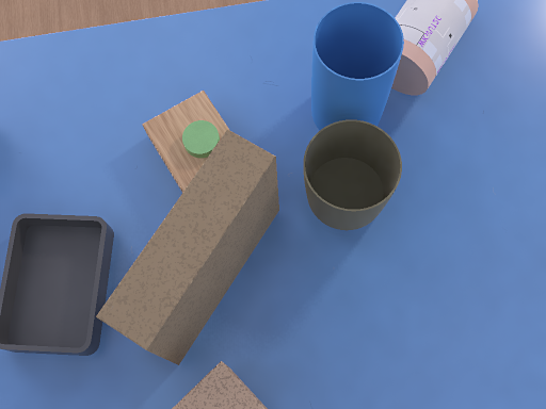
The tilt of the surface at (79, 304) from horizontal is 0 deg.
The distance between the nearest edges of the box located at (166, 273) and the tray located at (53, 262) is 3.4 cm.
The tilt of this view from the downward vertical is 18 deg.
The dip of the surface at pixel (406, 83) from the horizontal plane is 90 deg.
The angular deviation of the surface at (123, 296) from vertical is 90 deg.
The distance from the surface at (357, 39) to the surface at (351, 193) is 13.9 cm.
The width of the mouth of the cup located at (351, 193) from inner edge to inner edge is 7.9 cm.
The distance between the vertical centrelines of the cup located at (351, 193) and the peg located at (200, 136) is 13.9 cm.
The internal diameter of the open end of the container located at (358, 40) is 6.9 cm.
